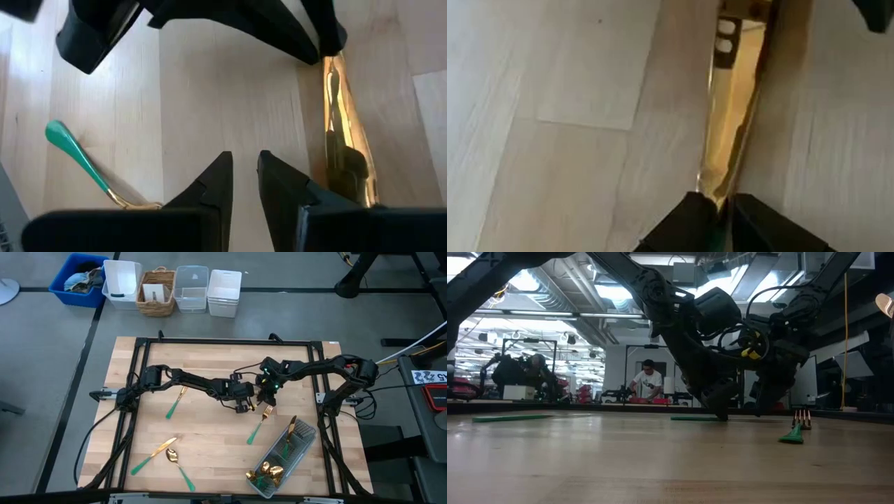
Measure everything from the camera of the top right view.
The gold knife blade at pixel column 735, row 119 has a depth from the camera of 12.3cm.
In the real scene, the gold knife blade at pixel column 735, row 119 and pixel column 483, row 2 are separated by 12.0cm, point to point.
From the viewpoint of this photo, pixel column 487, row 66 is 16.3cm away.
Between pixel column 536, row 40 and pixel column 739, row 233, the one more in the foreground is pixel column 739, row 233.
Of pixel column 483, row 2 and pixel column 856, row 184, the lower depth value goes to pixel column 856, row 184.
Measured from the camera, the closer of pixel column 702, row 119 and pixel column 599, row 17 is pixel column 702, row 119.
